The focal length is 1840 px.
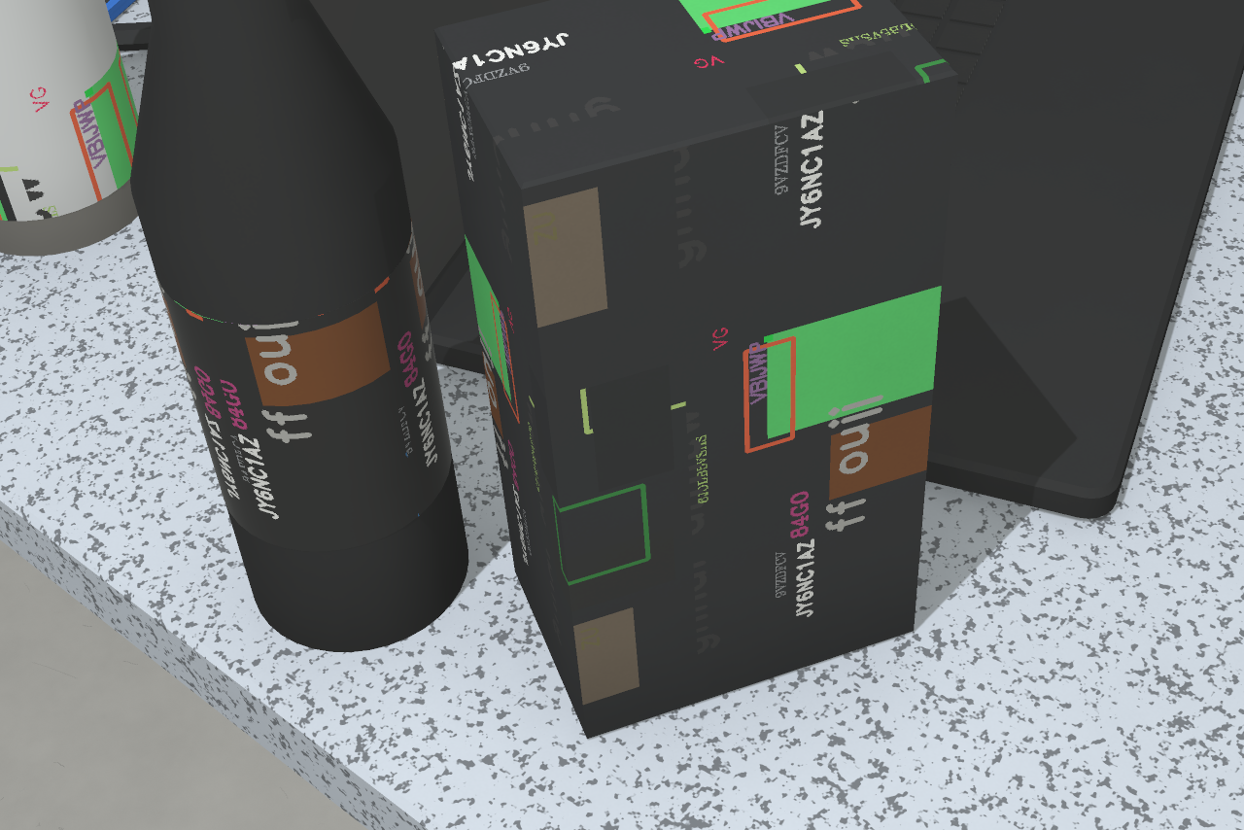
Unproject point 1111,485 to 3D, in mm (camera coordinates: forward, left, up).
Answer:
(499, -133, -19)

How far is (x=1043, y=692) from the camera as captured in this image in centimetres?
46.4

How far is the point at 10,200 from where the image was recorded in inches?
23.71

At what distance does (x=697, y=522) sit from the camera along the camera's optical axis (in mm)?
422

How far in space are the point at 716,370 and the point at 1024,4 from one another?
33.9 cm

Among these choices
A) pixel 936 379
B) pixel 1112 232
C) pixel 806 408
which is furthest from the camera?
pixel 1112 232

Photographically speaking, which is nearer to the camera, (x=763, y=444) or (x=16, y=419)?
(x=763, y=444)

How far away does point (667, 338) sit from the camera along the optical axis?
38.1 centimetres

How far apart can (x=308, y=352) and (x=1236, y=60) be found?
0.38 meters

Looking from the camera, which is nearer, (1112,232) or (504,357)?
(504,357)

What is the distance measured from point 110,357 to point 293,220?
21.0cm

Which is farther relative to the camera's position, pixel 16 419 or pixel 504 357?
pixel 16 419

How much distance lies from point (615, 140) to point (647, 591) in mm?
124

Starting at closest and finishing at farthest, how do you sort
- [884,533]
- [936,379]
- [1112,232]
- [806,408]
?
[806,408] < [884,533] < [936,379] < [1112,232]

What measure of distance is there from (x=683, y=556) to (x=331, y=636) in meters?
0.11

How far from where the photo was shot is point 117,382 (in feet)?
1.87

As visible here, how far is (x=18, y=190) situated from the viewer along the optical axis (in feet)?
1.97

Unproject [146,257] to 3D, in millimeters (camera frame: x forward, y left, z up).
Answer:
(614, 159, 53)

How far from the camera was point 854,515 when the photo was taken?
44.0 cm

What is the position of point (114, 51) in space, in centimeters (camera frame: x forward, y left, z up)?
(60.3, 16.6, 11.9)

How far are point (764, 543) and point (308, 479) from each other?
4.33 inches

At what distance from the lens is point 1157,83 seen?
2.073ft

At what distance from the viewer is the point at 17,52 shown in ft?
1.86
